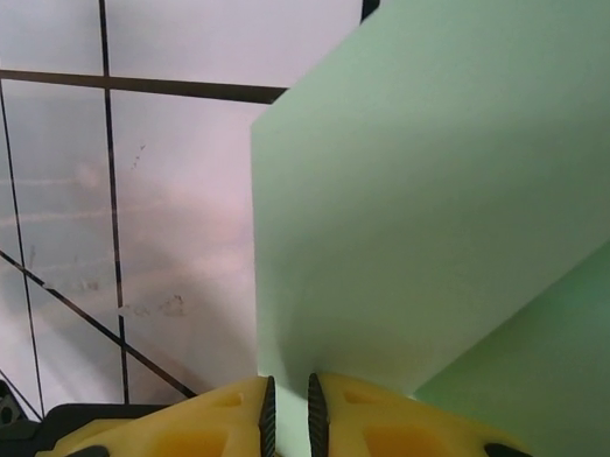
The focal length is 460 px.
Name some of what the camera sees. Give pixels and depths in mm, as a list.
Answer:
- white tiled bench [180, 61]: 125 mm

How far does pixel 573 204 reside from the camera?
0.069 metres

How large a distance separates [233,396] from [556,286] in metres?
0.057

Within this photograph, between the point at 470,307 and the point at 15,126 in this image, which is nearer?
the point at 470,307

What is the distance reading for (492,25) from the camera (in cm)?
7.1

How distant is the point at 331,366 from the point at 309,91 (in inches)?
2.23

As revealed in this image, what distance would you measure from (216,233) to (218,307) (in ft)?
0.074

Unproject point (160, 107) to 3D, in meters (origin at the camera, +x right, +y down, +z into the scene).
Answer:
(-0.043, -0.036, 0.134)

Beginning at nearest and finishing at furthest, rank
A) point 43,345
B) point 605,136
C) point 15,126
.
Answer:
point 605,136, point 15,126, point 43,345

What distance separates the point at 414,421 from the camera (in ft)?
0.232

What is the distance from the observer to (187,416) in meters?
0.071

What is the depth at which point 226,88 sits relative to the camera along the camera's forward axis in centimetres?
11.5

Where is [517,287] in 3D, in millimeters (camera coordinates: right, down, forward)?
(34, 9, 74)

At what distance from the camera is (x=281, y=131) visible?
9.7 centimetres

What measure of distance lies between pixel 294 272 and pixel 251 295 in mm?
31

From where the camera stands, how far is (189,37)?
0.120 meters

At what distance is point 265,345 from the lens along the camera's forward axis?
0.358 feet

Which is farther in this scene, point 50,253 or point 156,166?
point 50,253
